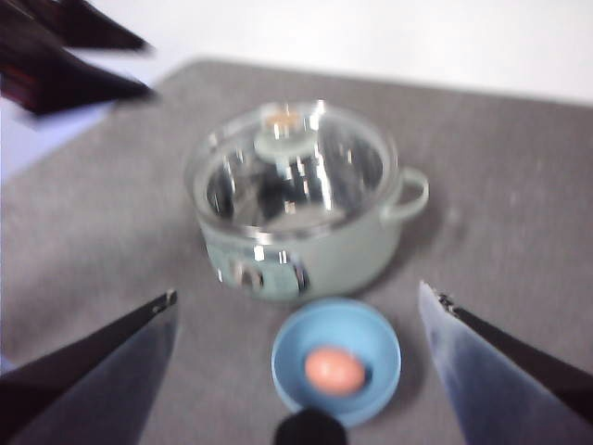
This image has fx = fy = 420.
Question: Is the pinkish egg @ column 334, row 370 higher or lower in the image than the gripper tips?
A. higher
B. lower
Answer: B

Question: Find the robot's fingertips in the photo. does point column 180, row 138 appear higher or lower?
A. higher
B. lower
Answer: A

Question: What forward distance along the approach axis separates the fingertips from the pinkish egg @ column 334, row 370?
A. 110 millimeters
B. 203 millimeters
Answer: B

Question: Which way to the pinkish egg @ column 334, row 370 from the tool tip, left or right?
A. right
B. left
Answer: A

